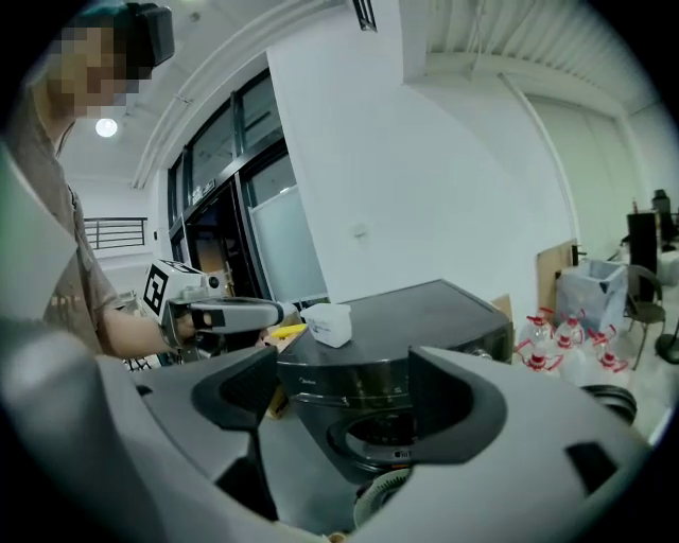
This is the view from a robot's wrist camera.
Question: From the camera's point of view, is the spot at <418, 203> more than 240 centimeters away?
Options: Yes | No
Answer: No

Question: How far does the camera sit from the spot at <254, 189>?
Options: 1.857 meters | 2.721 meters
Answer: 1.857 meters

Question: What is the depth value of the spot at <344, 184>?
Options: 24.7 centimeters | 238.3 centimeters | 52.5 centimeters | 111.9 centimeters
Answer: 111.9 centimeters

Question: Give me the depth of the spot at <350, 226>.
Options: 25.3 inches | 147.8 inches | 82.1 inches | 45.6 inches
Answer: 45.6 inches

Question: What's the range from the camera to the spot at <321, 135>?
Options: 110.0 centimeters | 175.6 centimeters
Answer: 110.0 centimeters

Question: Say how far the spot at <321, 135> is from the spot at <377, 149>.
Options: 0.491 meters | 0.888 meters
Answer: 0.491 meters

